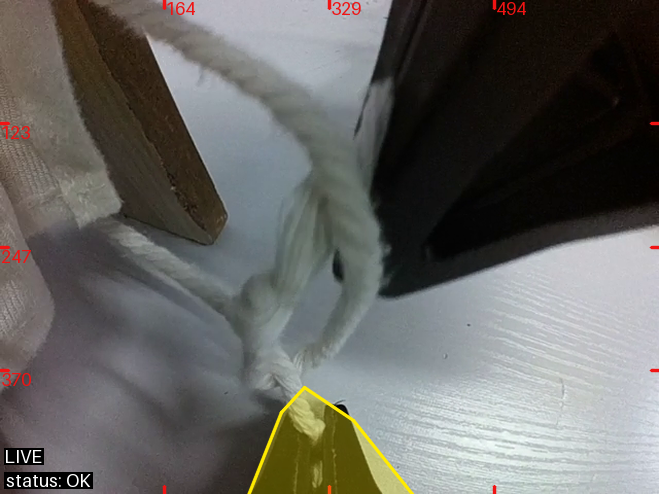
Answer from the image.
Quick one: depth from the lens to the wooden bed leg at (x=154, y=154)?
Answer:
Relative to the camera, the wooden bed leg at (x=154, y=154) sits at a depth of 7.9 cm.
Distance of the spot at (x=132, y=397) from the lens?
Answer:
The image puts the spot at (x=132, y=397) at a depth of 10.4 cm.
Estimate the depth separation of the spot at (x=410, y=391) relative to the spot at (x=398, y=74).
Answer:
The range offset of the spot at (x=410, y=391) beyond the spot at (x=398, y=74) is 5.8 cm.
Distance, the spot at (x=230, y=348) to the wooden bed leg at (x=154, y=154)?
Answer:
The wooden bed leg at (x=154, y=154) lies at a distance from the spot at (x=230, y=348) of about 6.7 cm.
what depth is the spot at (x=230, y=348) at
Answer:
In camera coordinates, the spot at (x=230, y=348) has a depth of 11.1 cm.
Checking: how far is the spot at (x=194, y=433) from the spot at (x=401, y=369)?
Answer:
The spot at (x=194, y=433) and the spot at (x=401, y=369) sit about 7.1 cm from each other.
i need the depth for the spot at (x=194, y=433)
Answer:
From the viewpoint of this photo, the spot at (x=194, y=433) is 9.8 cm away.
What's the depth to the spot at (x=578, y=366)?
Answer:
Looking through the camera, the spot at (x=578, y=366) is about 9.7 cm away.
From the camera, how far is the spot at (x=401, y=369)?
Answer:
The z-distance from the camera to the spot at (x=401, y=369) is 10.4 cm.
